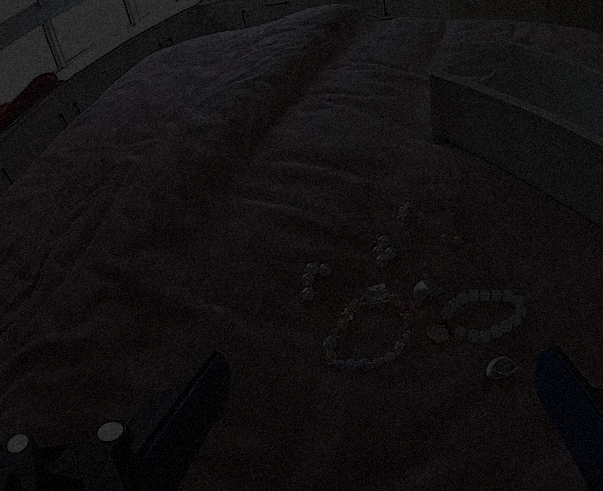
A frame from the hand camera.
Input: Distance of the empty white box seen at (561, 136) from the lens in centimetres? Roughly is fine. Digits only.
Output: 28
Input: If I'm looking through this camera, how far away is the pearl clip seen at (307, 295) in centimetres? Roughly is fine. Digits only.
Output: 32
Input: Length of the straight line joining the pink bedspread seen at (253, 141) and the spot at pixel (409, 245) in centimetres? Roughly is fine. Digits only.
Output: 27
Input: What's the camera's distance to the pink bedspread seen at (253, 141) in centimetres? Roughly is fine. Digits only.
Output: 50
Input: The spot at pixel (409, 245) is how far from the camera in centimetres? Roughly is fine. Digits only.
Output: 34
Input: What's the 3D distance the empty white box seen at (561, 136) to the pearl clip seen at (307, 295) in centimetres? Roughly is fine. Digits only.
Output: 28
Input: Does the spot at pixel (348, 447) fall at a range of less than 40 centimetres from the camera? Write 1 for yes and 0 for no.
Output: 1
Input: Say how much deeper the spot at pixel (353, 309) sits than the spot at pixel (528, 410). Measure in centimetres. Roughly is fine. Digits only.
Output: 9
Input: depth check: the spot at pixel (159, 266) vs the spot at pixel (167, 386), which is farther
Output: spot at pixel (159, 266)
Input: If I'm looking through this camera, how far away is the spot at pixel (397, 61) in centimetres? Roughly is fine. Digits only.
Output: 62
